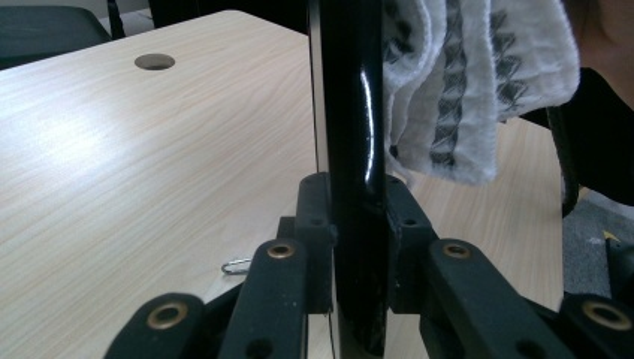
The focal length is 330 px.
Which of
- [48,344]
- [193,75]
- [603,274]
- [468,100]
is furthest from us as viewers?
[603,274]

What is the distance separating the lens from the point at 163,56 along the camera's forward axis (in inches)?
17.60

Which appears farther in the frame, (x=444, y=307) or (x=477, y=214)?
(x=477, y=214)

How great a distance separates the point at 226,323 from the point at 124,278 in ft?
0.64

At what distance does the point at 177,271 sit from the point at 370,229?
0.634ft

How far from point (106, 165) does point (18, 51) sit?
0.83 m

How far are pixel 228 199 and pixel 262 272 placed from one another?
228mm

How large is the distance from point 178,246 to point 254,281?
20.5cm

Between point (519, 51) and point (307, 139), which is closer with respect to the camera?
point (519, 51)

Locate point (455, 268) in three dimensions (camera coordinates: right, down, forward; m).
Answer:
(0.028, 0.018, 0.066)

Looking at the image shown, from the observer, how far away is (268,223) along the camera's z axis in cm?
27.0

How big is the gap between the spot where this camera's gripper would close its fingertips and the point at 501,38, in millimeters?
83

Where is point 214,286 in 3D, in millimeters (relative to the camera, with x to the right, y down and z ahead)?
(-71, 74, 224)

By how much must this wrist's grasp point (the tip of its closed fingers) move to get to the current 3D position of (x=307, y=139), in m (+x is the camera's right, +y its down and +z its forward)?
(-0.021, -0.052, 0.247)

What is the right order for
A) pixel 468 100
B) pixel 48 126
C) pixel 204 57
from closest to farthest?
pixel 468 100
pixel 48 126
pixel 204 57

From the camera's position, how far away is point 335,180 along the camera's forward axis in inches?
3.12

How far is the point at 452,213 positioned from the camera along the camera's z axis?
12.24 inches

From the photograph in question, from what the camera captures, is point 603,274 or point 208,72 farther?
point 603,274

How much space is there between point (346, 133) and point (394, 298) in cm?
4.3

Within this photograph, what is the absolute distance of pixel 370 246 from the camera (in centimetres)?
8.1

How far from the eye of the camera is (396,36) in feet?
0.35

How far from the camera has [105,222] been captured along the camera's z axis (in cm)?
24.8

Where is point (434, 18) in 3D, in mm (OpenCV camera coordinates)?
(38, -53, 106)

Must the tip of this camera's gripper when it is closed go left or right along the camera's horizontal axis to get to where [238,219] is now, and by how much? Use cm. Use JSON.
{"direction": "left", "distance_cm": 7.5}

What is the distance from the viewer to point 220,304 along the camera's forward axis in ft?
0.21

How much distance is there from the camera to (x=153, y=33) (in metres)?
0.49

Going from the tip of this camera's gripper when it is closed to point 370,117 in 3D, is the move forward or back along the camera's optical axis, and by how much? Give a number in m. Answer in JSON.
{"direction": "back", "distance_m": 0.038}
